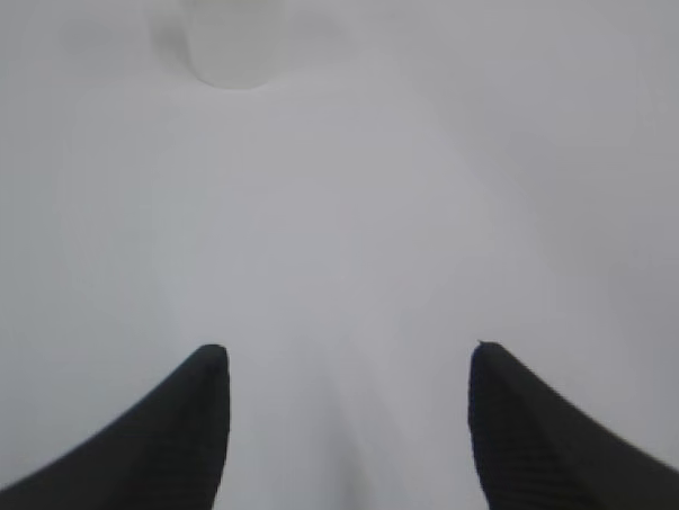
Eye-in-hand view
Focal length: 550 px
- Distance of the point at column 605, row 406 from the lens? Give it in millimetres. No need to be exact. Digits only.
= 210
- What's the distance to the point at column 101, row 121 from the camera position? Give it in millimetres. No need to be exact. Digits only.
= 302
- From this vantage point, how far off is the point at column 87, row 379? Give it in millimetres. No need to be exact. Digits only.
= 200
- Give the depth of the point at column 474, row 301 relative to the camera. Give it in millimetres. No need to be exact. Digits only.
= 239
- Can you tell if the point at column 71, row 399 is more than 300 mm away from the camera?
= no
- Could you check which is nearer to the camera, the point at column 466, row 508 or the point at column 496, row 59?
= point at column 466, row 508
